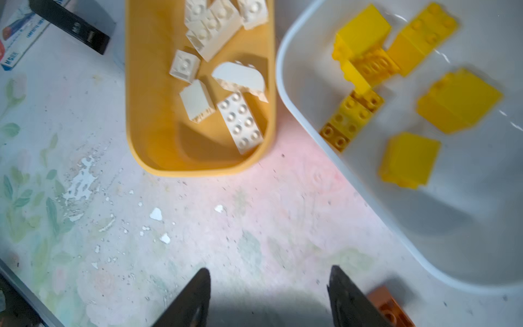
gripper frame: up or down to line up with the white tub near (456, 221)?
down
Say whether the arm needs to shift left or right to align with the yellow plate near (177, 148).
left
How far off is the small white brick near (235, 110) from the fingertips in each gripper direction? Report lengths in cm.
left by 3.0 centimetres, up by 5.2 centimetres, forward by 14.2 centimetres
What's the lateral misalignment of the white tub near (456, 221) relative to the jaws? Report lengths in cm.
right by 19.1 centimetres
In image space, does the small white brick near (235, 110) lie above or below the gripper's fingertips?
above
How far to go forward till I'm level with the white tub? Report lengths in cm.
7.8 centimetres
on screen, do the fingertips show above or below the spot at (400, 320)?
above
